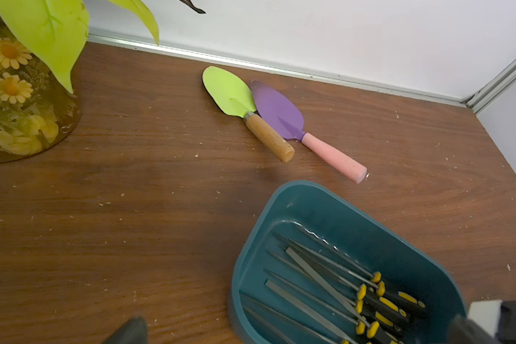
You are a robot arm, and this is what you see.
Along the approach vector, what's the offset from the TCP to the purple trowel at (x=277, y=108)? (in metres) 0.389 m
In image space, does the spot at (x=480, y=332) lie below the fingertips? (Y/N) Y
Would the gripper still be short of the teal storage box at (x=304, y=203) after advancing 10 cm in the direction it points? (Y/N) Y
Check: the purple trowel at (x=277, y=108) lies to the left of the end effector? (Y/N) Y
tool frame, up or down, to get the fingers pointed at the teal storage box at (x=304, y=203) down
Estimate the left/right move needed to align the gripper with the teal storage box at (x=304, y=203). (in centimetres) 1.2 cm to the right
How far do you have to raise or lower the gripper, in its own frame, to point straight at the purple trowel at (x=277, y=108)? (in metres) 0.074 m down
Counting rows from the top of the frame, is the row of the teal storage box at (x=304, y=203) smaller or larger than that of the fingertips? smaller
